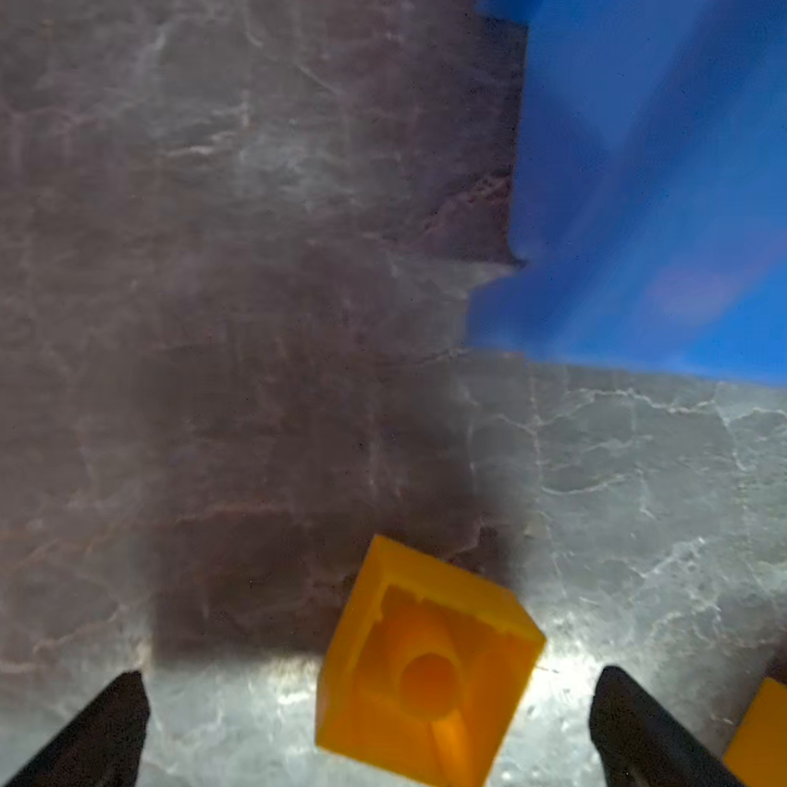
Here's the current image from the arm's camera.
- alignment offset from the gripper axis to the yellow lego seen at (438, 642): right 0.5 inches and up 0.4 inches
